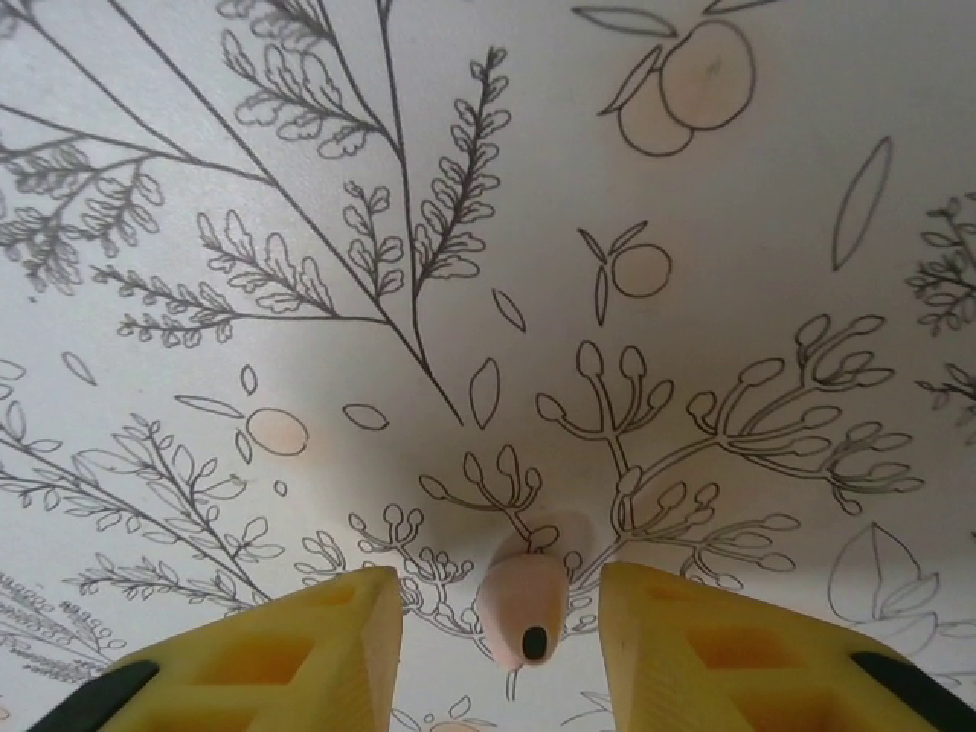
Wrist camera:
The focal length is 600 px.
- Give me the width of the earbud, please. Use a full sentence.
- The breadth of the earbud is about 0.5 inches.
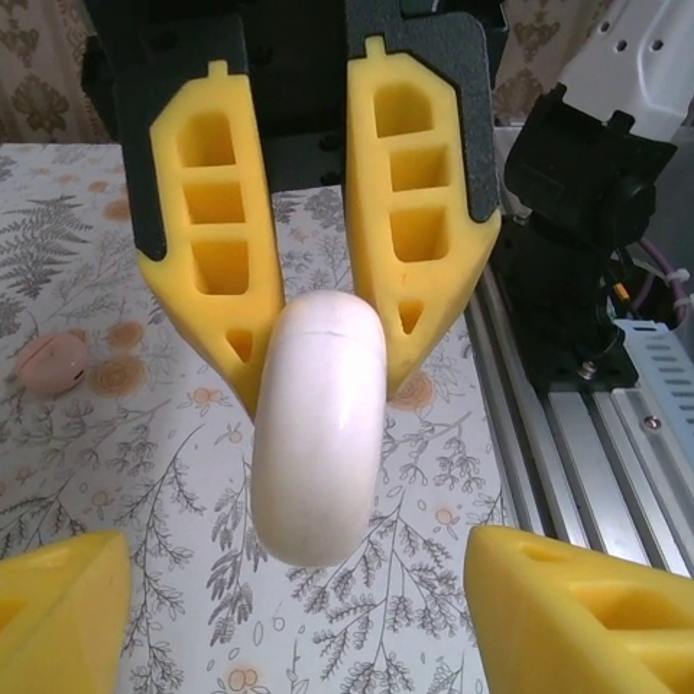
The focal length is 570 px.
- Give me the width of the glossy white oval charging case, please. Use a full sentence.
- The breadth of the glossy white oval charging case is about 0.8 inches.
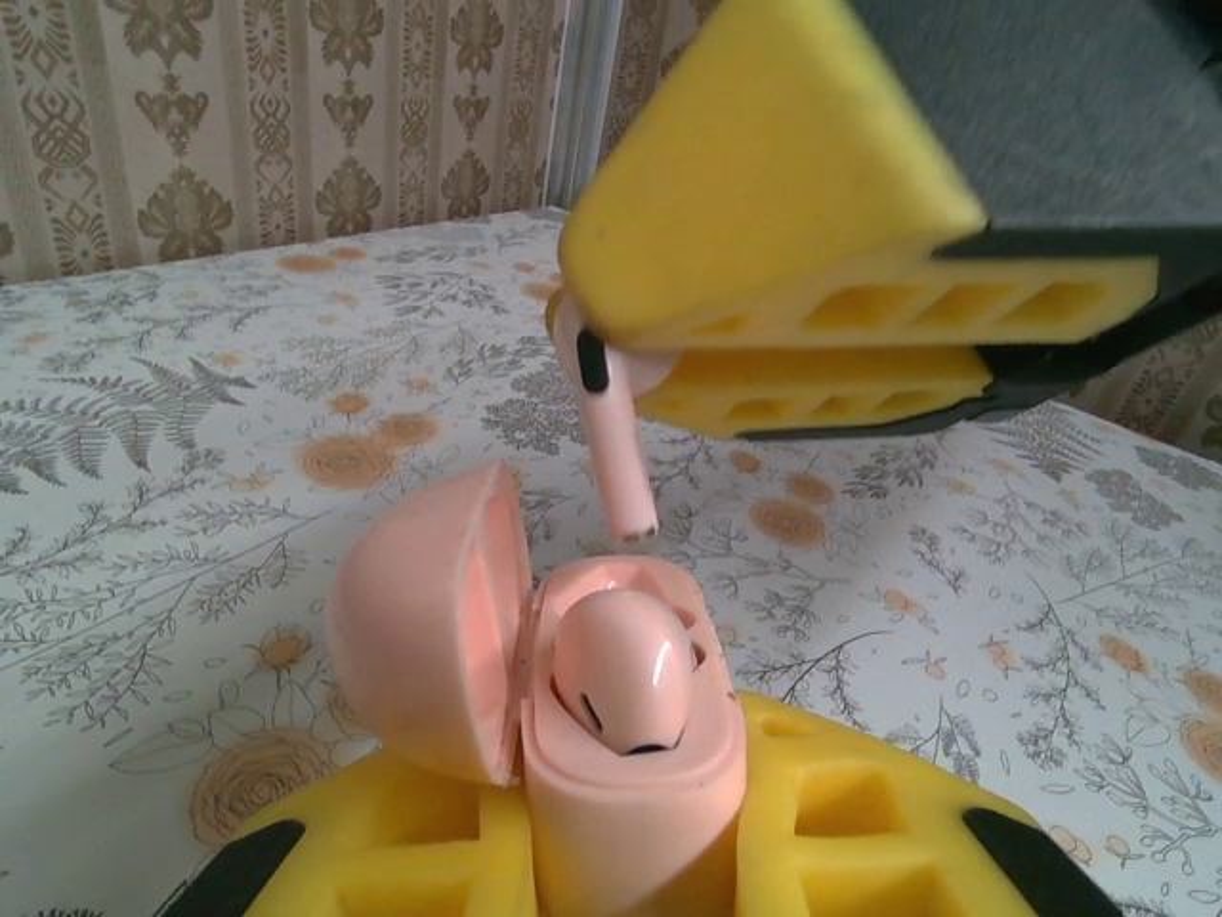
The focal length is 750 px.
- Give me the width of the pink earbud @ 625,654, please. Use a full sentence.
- The breadth of the pink earbud @ 625,654 is about 0.5 inches.
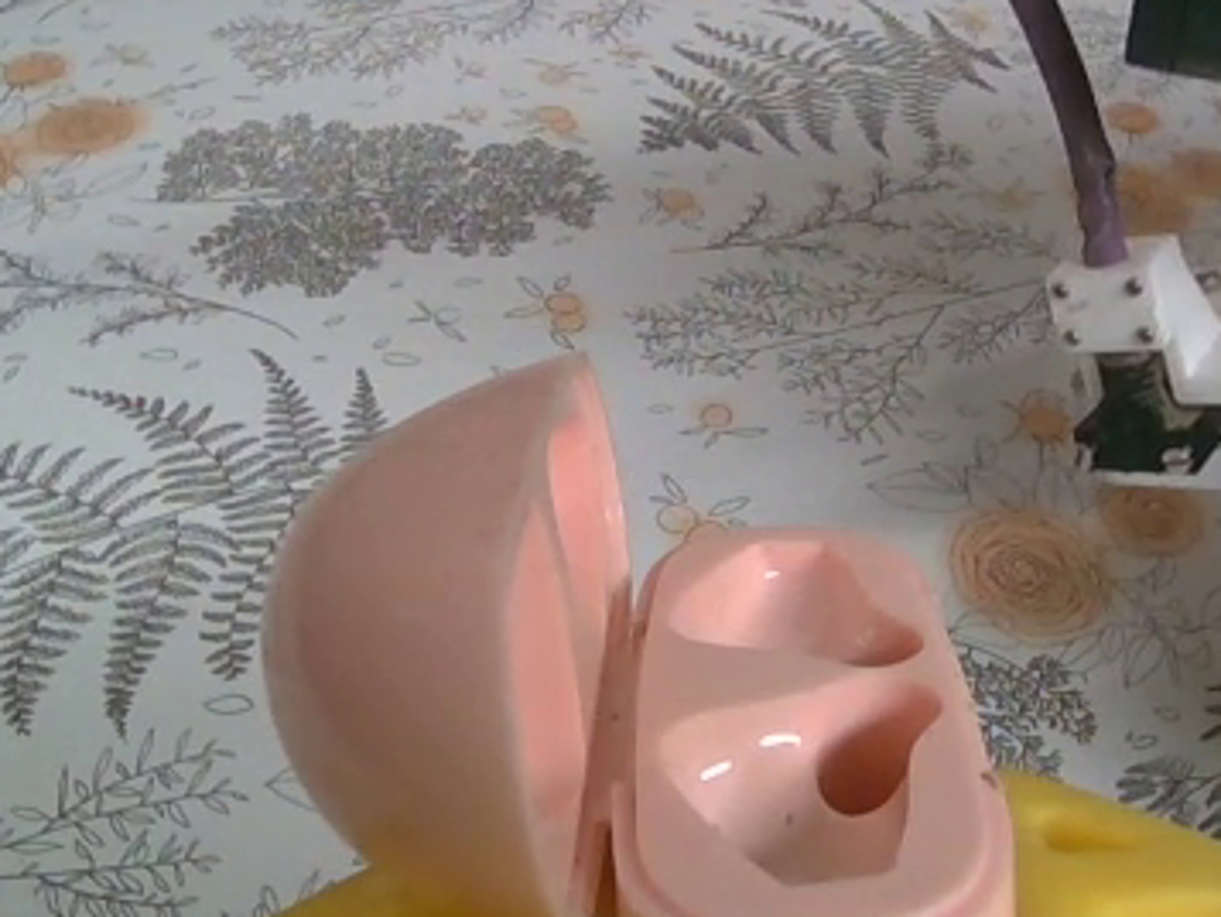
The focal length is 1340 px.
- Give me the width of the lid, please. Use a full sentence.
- The breadth of the lid is about 0.7 inches.
